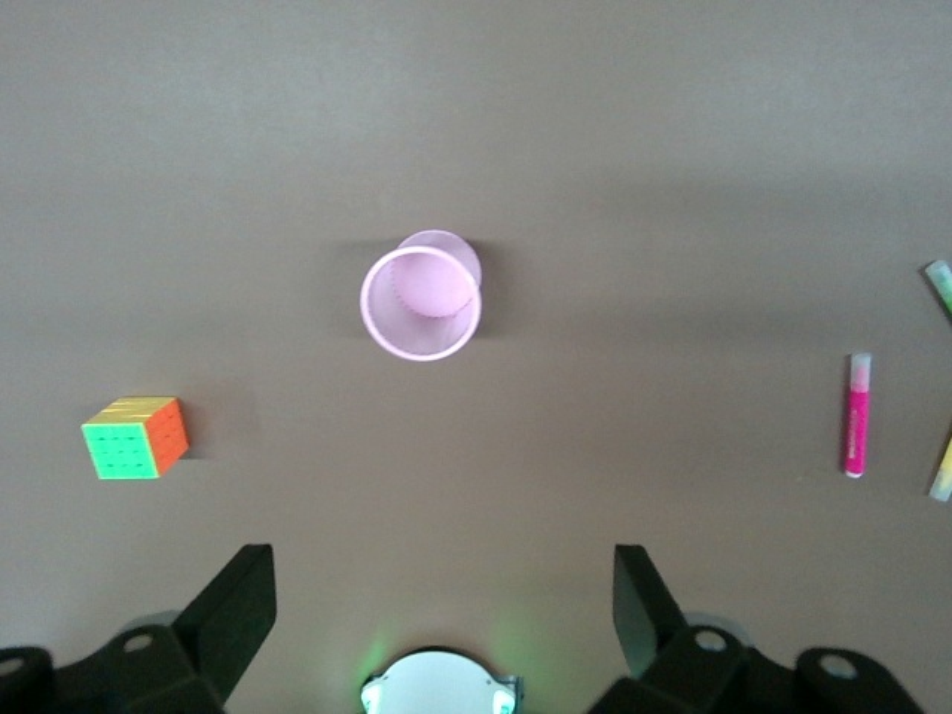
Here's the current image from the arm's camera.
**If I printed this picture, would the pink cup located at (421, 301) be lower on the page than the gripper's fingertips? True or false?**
False.

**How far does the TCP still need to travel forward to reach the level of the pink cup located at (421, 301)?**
Projected onto the approach axis, the distance from the fingertips to the pink cup located at (421, 301) comes to 15 inches.

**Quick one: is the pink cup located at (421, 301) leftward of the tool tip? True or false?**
True.

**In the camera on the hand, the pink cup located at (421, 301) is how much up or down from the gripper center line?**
The vertical component of the pink cup located at (421, 301)'s offset from the gripper axis, in the wrist image, is 3 inches up.

